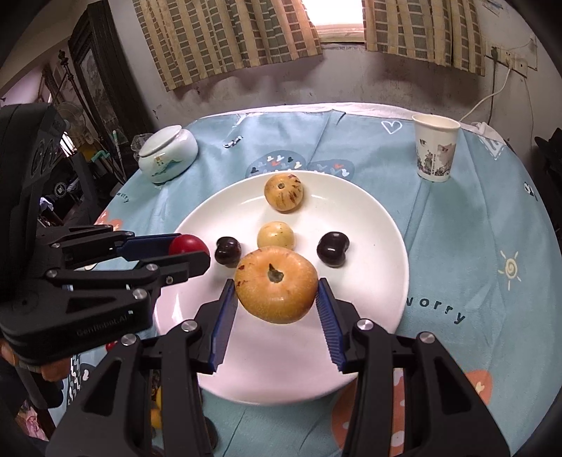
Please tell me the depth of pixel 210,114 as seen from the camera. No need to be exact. That's 1096mm.
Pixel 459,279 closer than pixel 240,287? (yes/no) No.
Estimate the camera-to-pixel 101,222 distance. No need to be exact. Roughly 368mm from the viewpoint.
